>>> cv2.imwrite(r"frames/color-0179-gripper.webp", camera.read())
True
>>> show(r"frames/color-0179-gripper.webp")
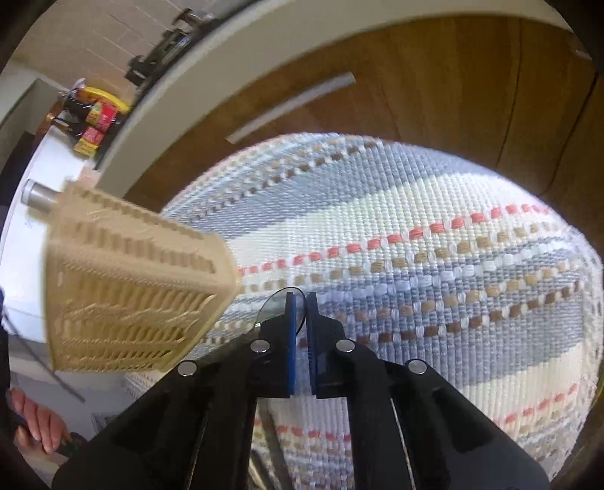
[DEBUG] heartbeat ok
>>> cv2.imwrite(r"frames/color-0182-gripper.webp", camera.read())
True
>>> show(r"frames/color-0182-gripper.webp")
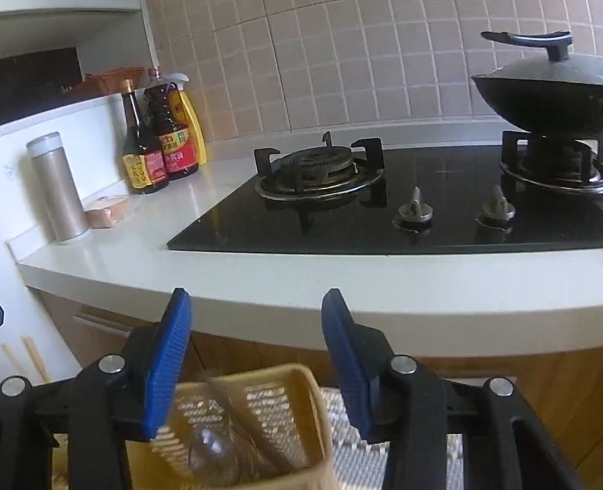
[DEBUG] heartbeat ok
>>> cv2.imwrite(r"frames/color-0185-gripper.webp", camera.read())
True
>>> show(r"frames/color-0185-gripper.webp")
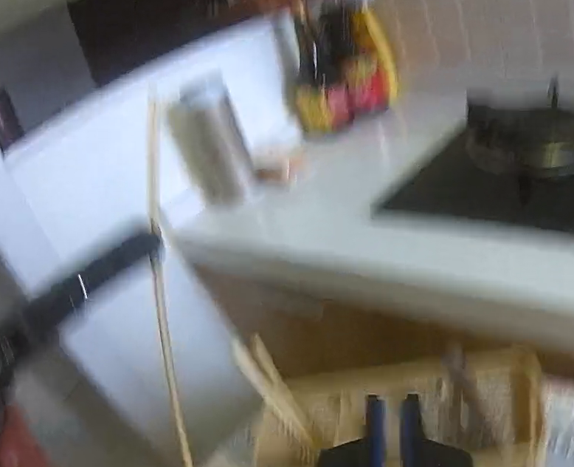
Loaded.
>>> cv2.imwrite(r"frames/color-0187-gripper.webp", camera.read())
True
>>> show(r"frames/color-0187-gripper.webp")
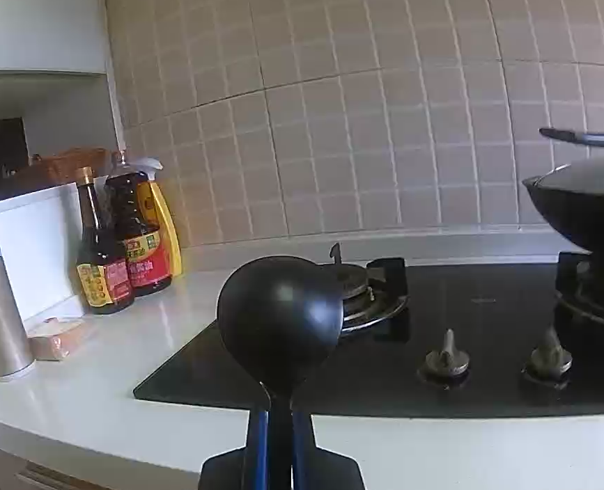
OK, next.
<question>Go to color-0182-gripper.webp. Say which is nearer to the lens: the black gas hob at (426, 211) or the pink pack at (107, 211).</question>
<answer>the black gas hob</answer>
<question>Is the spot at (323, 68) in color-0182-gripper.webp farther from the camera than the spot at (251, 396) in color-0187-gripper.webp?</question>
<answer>yes</answer>
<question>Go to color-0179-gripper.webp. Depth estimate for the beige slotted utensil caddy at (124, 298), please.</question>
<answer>approx. 102mm</answer>
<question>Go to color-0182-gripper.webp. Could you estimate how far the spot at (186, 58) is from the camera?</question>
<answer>approx. 790mm</answer>
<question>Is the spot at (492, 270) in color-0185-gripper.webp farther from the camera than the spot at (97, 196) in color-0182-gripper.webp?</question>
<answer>no</answer>
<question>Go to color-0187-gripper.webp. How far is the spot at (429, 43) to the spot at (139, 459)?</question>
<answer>approx. 758mm</answer>
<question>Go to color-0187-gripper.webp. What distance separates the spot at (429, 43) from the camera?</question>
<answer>approx. 689mm</answer>
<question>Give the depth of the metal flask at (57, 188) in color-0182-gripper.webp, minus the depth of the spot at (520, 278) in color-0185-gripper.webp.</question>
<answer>124mm</answer>
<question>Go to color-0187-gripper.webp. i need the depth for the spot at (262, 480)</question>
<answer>approx. 79mm</answer>
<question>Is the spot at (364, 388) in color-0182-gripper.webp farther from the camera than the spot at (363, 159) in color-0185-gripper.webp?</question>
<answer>no</answer>
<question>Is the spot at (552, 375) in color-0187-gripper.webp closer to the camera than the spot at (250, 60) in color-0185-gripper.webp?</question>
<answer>yes</answer>
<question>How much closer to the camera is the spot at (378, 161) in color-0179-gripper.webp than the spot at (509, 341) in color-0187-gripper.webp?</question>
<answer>262mm</answer>
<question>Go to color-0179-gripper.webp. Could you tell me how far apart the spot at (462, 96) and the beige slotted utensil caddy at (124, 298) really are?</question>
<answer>approx. 345mm</answer>
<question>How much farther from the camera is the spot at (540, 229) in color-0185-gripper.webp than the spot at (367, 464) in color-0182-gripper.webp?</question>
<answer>150mm</answer>
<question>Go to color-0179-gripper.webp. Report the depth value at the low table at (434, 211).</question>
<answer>approx. 112mm</answer>
